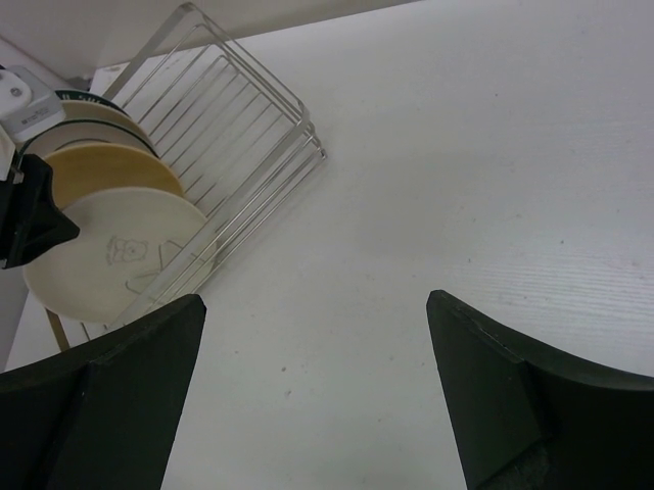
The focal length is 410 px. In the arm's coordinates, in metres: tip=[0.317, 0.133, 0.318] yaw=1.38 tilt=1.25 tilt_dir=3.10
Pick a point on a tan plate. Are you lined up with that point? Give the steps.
Tan plate: pixel (87, 168)
Going straight down, the gripper lands at: (442, 357)
Gap right in the image ≈ -0.350 m
Gap up in the image ≈ 0.210 m
Image right, in the arm's axes = (cos(yaw), sin(yaw)) = (cos(1.38), sin(1.38)) = (0.190, 0.982)
Image up, in the arm's axes = (-sin(yaw), cos(yaw)) = (-0.982, 0.190)
Move = gap right × image right + gap up × image up = -0.350 × (0.190, 0.982) + 0.210 × (-0.982, 0.190) = (-0.273, -0.304) m
New position = tip + move = (0.317, 0.133) + (-0.273, -0.304) = (0.044, -0.171) m
Length of the move = √((-0.273)² + (-0.304)²) = 0.409 m
Lined up (within 0.02 m)? 0.409 ≥ 0.02, so no
